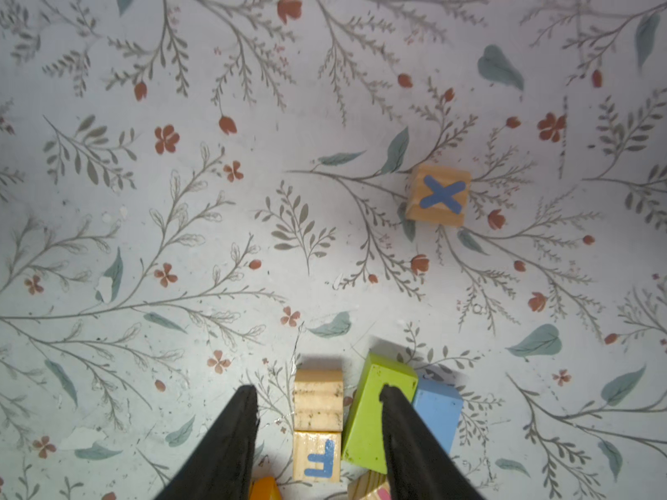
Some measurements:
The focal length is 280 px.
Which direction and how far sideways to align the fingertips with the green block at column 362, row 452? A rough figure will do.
right by 3cm
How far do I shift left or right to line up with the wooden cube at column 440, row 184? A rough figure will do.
right by 7cm
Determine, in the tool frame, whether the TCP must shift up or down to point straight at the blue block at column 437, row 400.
down
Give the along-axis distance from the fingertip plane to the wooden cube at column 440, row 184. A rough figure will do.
9cm
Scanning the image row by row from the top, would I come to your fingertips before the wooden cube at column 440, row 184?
no
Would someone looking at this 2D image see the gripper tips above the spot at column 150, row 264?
no
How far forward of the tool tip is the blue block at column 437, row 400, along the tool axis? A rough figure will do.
5cm
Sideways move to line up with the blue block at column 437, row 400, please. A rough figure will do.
right by 7cm
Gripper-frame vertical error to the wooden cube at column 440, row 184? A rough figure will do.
up by 4cm
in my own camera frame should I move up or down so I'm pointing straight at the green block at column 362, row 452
down
